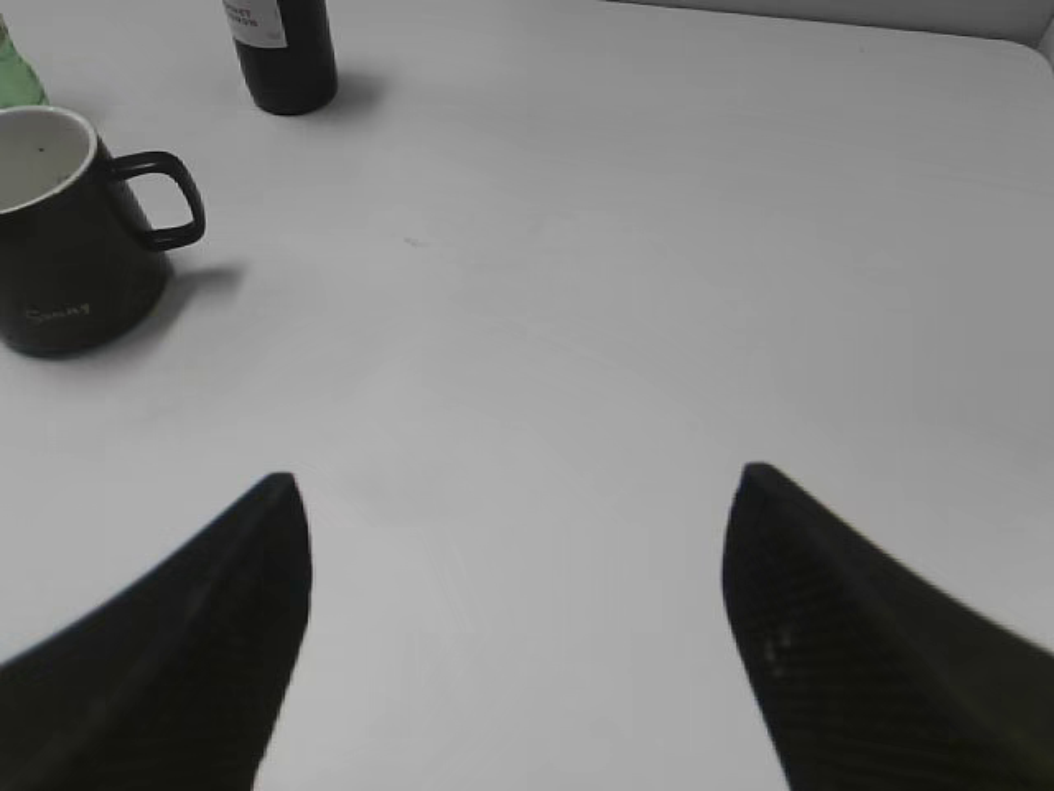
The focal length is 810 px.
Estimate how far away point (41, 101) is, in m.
0.505
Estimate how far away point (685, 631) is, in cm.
31.7
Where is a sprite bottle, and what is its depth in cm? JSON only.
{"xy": [20, 86], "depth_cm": 48.4}
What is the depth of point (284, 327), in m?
0.410
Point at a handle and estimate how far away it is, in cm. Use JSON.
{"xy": [144, 163], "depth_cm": 38.0}
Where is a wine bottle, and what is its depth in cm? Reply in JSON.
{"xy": [284, 42], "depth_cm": 48.5}
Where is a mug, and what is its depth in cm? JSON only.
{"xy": [86, 271], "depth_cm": 36.8}
